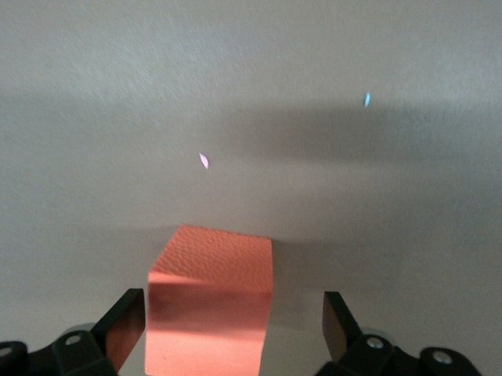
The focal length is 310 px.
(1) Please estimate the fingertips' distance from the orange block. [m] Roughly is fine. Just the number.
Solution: 0.02
